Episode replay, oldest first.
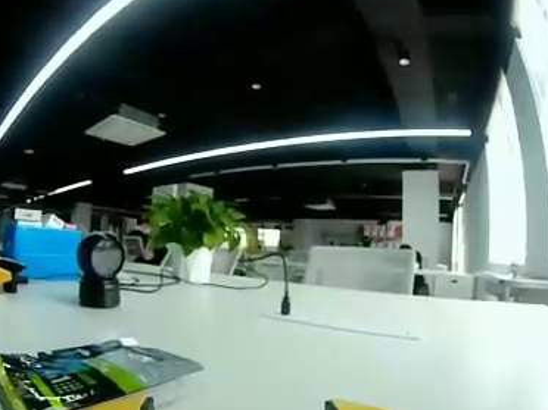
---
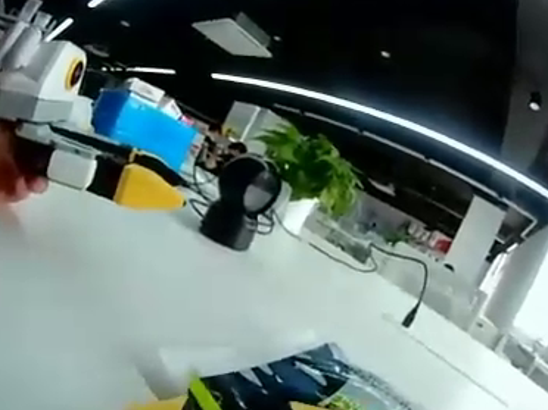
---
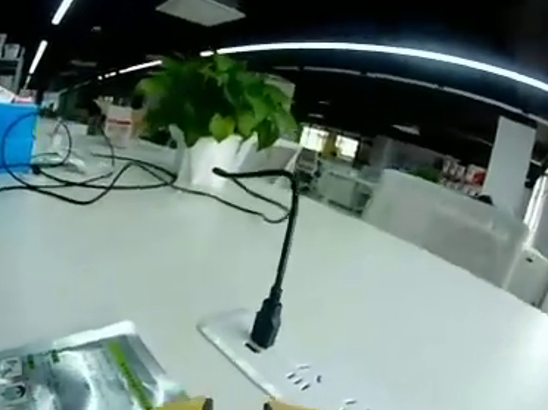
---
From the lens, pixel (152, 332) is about 18.8cm away.
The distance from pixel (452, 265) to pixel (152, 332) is 64.0cm.
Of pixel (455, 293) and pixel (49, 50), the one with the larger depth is pixel (49, 50).
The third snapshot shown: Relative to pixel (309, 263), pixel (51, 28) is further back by 363.8cm.
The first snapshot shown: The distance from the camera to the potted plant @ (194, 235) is 97.9cm.
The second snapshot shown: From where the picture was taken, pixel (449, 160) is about 440.8cm away.
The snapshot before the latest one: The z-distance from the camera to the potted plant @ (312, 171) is 90.7cm.
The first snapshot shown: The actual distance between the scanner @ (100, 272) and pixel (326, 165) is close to 485.0cm.
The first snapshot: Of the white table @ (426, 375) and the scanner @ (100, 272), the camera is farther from the scanner.
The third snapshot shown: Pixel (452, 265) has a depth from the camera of 60.6cm.
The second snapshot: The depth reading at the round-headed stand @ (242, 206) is 43.6cm.
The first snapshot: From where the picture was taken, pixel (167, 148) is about 494.4cm away.
